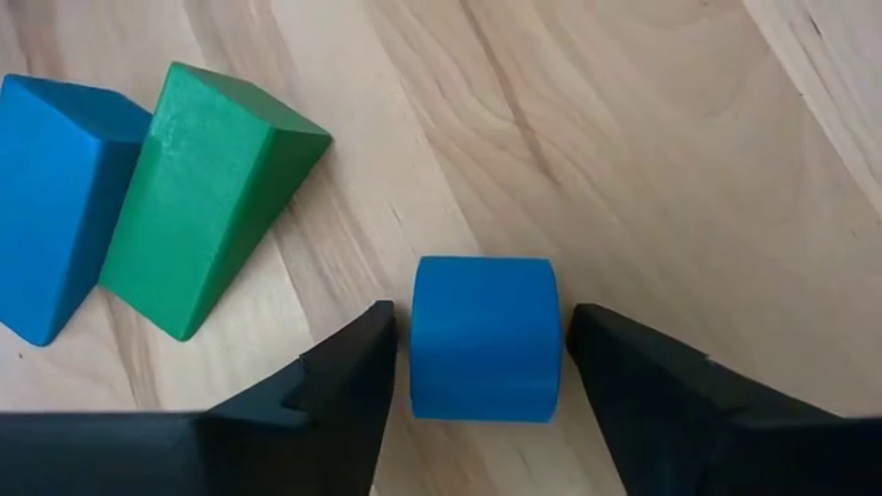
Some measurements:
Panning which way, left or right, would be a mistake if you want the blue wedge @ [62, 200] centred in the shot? Right.
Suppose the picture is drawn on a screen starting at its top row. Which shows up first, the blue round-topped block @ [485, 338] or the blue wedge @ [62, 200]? The blue wedge.
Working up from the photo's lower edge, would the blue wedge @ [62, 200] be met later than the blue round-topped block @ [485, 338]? Yes.
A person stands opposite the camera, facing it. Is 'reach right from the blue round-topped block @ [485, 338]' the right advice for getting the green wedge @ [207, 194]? Yes.
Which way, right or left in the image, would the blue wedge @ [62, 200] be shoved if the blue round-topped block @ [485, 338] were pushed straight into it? Left.
